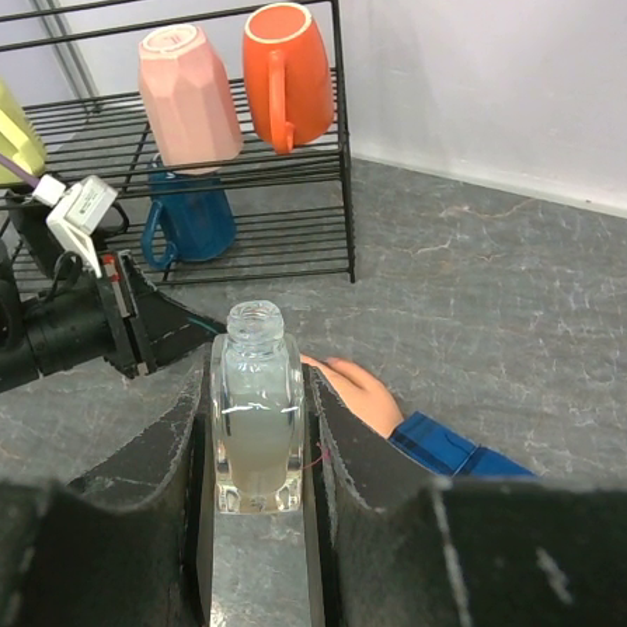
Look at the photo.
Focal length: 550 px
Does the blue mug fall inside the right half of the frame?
No.
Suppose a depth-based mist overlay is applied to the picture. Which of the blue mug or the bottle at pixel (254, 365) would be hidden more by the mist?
The blue mug.
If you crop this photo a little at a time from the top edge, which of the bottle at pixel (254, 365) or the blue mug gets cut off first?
The blue mug.
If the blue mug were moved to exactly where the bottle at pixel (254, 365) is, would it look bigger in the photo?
Yes.
